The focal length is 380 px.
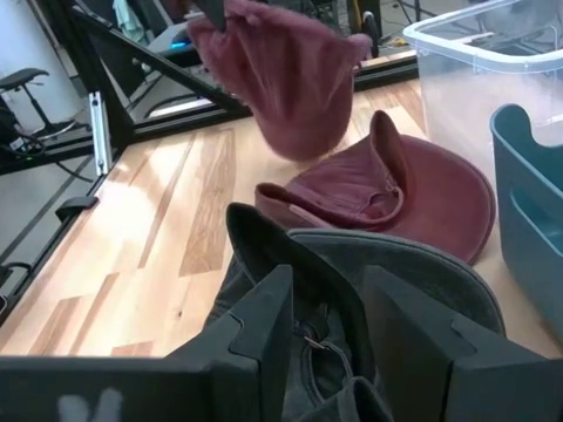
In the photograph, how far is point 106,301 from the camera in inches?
15.12

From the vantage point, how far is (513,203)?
9.55 inches

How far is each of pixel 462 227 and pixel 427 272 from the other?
0.368 ft

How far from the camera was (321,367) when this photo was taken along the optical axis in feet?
0.843

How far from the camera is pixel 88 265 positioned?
0.445 meters

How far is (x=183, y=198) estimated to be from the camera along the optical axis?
0.521m

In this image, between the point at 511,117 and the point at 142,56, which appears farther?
the point at 142,56

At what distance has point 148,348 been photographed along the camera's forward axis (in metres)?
0.321

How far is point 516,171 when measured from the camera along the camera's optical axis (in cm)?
22.2

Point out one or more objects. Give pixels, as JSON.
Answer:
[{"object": "dark grey hat", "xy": [361, 264]}]

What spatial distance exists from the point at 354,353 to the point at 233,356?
0.199 m

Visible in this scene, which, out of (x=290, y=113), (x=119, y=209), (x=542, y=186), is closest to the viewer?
(x=542, y=186)

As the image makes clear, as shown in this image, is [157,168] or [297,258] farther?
[157,168]

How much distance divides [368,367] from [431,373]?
0.184 m

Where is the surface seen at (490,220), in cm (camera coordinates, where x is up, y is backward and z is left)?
(-0.8, -30.7, -17.2)

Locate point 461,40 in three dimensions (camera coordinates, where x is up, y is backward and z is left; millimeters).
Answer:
(179, -393, -189)

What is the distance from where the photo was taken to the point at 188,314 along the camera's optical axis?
34.3cm

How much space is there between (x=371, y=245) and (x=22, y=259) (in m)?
0.458
